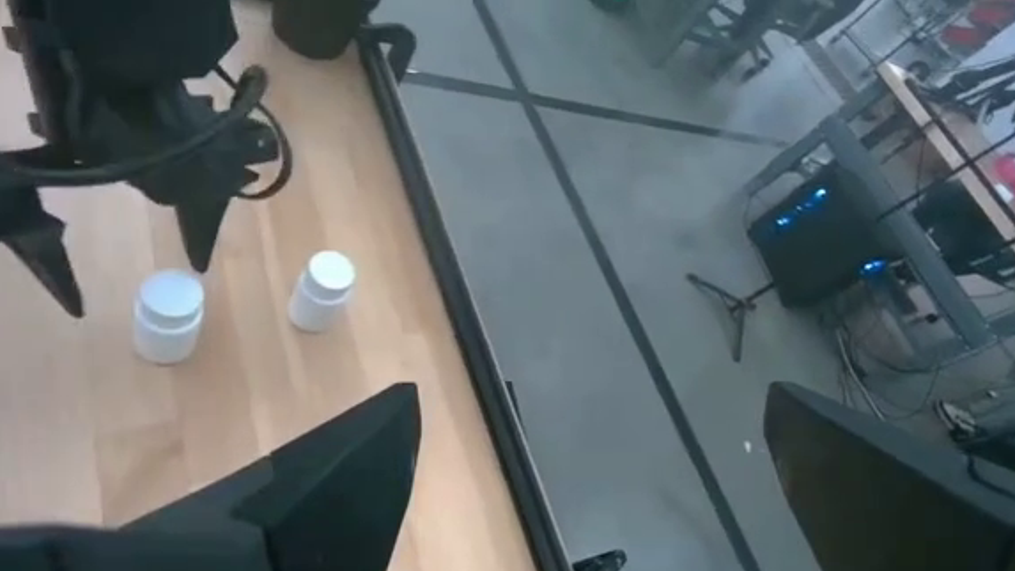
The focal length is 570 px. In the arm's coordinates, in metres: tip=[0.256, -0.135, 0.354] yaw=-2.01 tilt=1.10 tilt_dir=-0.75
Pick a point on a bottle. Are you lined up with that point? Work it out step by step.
Bottle: pixel (321, 293)
Where the gripper would land if lowered vertically: below the image
Offset right in the image: about -0.019 m
Offset up in the image: about 0.232 m
Image right, in the arm's axes = (cos(yaw), sin(yaw)) = (cos(-2.01), sin(-2.01)) = (-0.425, -0.905)
Image up, in the arm's axes = (-sin(yaw), cos(yaw)) = (0.905, -0.425)
Move = offset right * image right + offset up * image up = -0.019 * (-0.425, -0.905) + 0.232 * (0.905, -0.425) = (0.218, -0.081) m
Goal = tip + move = (0.256, -0.135) + (0.218, -0.081) = (0.474, -0.216) m
Distance to move = sqrt(0.218^2 + (-0.081)^2) = 0.233 m
Lined up (within 0.02 m)? 0.233 >= 0.02, so no
